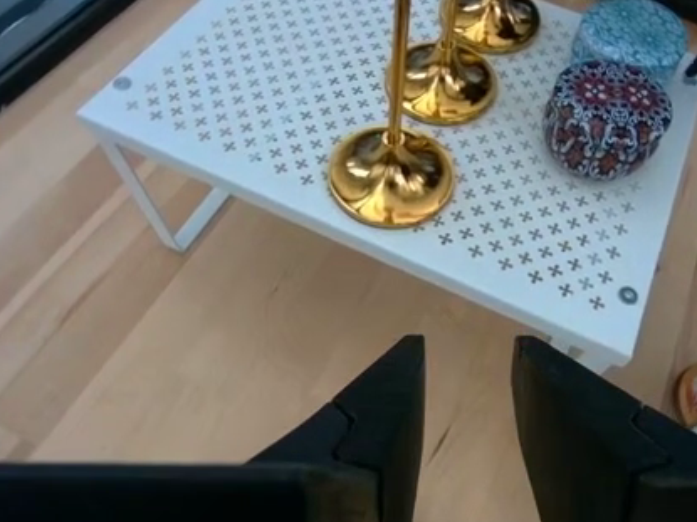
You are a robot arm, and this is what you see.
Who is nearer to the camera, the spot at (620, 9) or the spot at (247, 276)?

spot at (620, 9)

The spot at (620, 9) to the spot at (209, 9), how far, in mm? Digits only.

257

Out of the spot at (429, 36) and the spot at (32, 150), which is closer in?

spot at (429, 36)

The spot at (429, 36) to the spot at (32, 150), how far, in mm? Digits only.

364

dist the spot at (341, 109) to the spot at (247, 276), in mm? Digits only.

175

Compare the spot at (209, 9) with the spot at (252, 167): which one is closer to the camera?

spot at (252, 167)

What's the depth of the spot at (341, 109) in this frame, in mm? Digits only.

317

